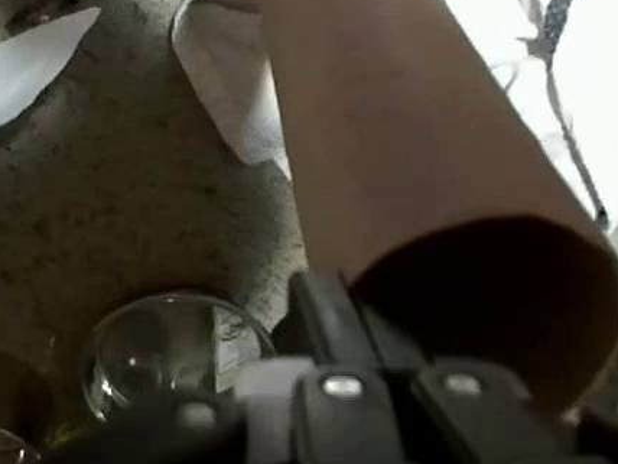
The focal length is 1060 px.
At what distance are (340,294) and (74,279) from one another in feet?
1.758

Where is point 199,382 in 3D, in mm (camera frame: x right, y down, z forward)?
(-74, 101, 708)

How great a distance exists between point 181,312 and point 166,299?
0.050 feet

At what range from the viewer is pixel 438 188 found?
0.163 metres

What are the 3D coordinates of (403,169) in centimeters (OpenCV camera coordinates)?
(1.4, -1.0, 16.9)

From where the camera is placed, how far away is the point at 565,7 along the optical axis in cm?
57.6

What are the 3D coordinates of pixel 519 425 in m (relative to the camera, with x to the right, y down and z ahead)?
(0.023, 0.022, 0.125)

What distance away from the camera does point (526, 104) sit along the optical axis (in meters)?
0.586

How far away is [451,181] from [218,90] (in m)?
0.428

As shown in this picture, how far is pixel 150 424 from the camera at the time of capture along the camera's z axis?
0.117m

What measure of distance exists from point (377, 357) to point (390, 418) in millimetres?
19

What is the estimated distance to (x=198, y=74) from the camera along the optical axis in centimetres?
58.1

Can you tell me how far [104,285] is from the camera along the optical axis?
26.57 inches

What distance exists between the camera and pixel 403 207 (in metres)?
0.163

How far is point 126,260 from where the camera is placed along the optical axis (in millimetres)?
667

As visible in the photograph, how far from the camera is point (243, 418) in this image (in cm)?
12.1

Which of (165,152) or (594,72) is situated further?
(165,152)

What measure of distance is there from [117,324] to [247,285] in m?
0.088

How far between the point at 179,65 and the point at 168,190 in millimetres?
82
